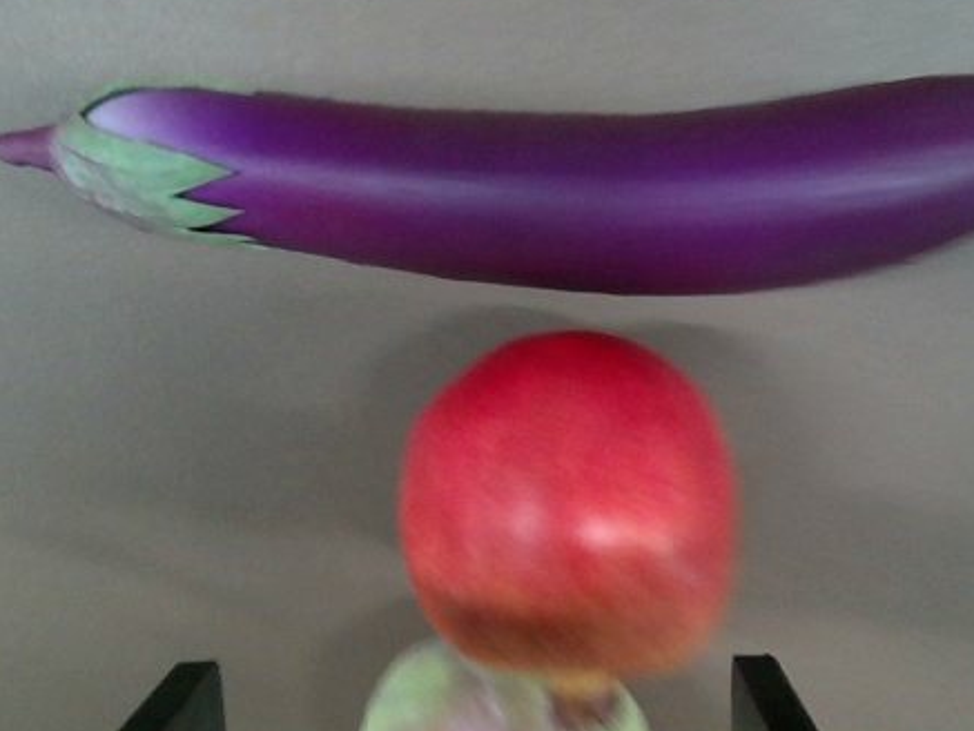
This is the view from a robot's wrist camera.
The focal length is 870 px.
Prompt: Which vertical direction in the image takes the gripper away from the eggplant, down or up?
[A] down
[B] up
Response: A

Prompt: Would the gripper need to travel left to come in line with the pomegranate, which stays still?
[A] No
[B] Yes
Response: A

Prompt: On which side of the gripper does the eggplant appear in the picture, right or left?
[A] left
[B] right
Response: B

